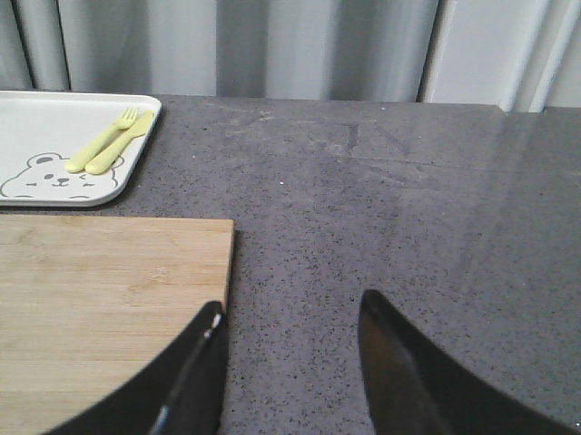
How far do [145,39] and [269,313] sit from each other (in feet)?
1.684

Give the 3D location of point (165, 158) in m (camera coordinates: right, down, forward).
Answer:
(-0.146, -0.058, 0.535)

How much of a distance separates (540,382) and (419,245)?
15.0 cm

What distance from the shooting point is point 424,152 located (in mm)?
574

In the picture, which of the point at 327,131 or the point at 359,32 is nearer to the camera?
the point at 327,131

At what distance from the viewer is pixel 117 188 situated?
45.2 cm

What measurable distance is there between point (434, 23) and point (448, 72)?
0.077 meters

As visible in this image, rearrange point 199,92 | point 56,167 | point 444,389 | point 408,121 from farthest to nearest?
point 199,92 → point 408,121 → point 56,167 → point 444,389

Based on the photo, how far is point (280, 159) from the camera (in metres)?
0.545

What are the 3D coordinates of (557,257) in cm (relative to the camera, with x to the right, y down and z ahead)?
(24.9, 4.7, 41.5)

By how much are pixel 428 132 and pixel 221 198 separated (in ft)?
1.051

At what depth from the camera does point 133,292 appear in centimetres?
33.6

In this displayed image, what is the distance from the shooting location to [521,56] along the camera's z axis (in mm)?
657

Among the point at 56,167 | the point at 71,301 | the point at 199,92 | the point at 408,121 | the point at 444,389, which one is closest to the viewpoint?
the point at 444,389

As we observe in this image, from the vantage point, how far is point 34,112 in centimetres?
60.7

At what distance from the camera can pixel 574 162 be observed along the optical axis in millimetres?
568

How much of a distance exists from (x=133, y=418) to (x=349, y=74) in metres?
0.687

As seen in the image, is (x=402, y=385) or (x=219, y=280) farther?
(x=219, y=280)

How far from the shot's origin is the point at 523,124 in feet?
2.146

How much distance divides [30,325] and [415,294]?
28.7 cm

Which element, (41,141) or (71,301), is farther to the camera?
(41,141)

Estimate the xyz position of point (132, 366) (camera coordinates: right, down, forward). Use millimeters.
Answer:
(-99, 101, 286)

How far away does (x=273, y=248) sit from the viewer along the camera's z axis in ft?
1.338
